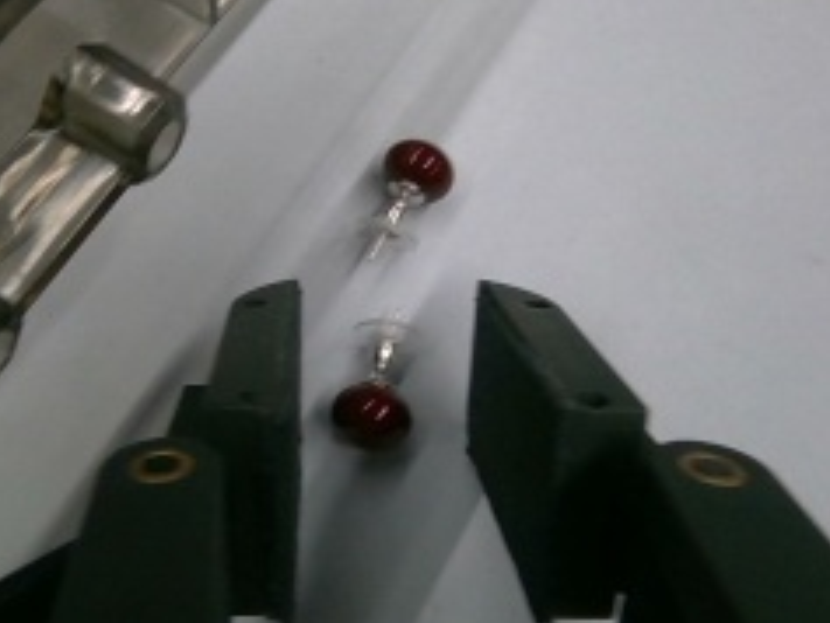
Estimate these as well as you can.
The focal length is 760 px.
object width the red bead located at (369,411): 1.0 cm
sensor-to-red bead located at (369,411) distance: 10.4 cm
